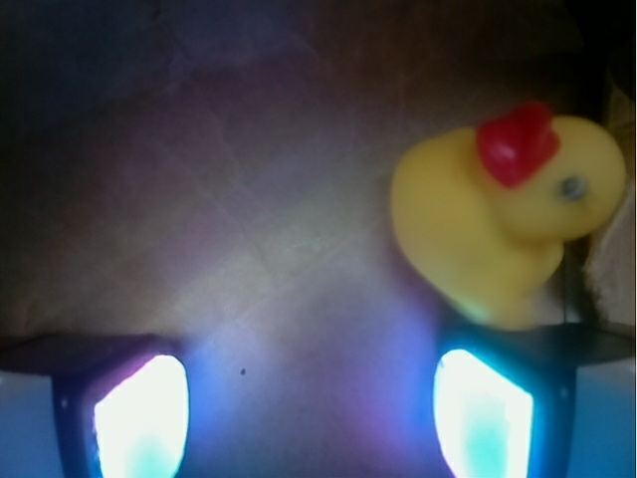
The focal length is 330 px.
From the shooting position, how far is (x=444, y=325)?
0.058 metres

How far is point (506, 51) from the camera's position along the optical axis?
0.205ft

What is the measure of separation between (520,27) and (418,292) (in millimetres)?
58

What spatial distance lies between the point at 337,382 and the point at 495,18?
0.076 meters

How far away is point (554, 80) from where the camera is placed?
0.063 m

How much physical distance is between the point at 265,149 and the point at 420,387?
0.161 feet

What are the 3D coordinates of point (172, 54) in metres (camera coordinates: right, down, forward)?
(-0.021, -0.031, 0.051)

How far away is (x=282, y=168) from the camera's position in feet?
0.193

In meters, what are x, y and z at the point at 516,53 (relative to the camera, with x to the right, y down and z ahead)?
(0.044, -0.039, 0.063)

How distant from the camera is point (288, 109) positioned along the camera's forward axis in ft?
0.188

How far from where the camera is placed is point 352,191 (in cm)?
6.0

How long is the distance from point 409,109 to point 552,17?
40 millimetres

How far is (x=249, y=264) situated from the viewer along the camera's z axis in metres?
0.058

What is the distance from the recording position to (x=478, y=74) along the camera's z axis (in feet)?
0.203

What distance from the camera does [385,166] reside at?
0.061 metres

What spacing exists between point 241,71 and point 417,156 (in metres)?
0.035

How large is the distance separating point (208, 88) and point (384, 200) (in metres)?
0.036

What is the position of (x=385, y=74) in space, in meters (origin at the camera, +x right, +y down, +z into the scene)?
(0.015, -0.031, 0.059)
